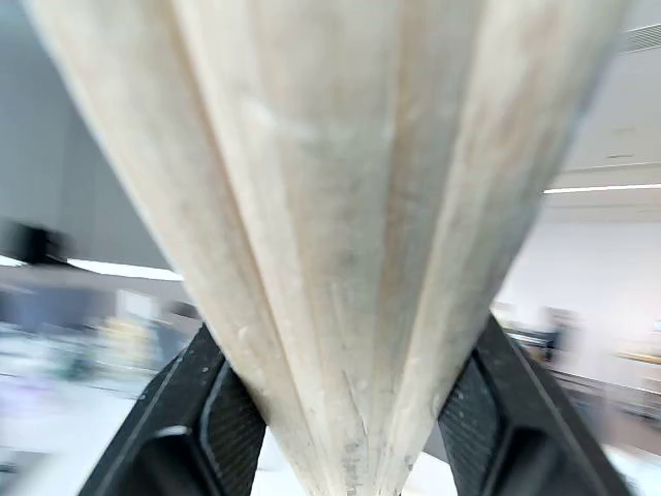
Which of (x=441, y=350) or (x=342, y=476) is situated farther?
(x=342, y=476)

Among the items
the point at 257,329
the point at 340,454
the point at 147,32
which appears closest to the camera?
the point at 147,32

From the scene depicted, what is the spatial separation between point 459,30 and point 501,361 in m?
0.05

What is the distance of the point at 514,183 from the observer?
39mm

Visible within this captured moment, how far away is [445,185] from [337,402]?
0.05 metres

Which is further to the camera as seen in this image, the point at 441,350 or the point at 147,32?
the point at 441,350

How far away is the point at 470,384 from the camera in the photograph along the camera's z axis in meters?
0.06

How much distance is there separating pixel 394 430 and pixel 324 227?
53 mm

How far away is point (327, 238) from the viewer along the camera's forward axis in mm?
41

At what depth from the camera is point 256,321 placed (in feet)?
0.17

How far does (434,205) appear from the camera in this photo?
39 millimetres

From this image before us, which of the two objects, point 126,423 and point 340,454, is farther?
point 340,454

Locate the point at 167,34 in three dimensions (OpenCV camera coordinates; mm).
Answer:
(-17, -22, 30)

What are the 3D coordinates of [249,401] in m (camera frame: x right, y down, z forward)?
(-0.020, 0.029, 0.068)

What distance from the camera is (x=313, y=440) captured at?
73mm

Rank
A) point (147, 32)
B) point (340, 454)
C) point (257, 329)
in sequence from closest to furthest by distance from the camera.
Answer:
point (147, 32) < point (257, 329) < point (340, 454)

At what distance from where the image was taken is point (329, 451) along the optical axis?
7.5 centimetres

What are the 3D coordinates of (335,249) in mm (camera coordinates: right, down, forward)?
(-1, -3, 42)

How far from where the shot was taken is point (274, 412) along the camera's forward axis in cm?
6.9

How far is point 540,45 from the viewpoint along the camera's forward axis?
31 mm

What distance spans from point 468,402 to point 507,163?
47 mm

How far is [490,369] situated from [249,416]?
1.99 inches

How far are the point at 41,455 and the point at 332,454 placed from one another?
32.12 inches
